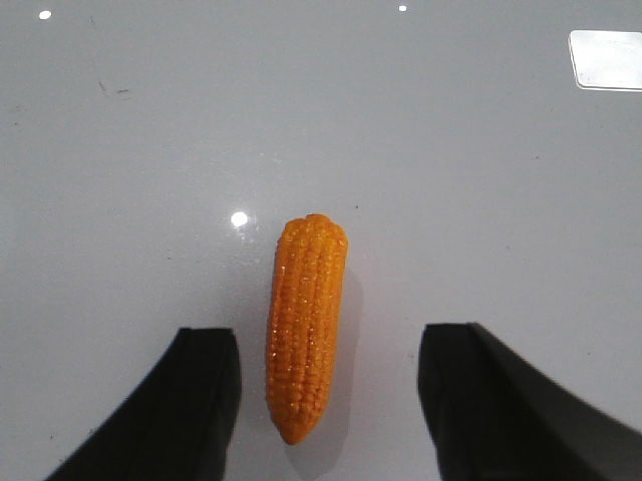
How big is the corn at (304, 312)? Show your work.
Real size ≈ 13.6 cm
Endpoints: (290, 443), (315, 215)
Size in pixels = √((315 − 290)² + (443 − 215)²) = 229 px
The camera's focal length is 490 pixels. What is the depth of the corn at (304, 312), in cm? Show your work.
Distance from the camera = focal length × real size / size in pixels = 490 × 13.6 / 229 = 29.1 cm
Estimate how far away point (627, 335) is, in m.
0.31
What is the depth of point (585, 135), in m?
0.39
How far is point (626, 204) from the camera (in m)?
0.36
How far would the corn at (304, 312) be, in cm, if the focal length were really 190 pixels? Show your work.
Distance from the camera = focal length × real size / size in pixels = 190 × 13.6 / 229 = 11.3 cm
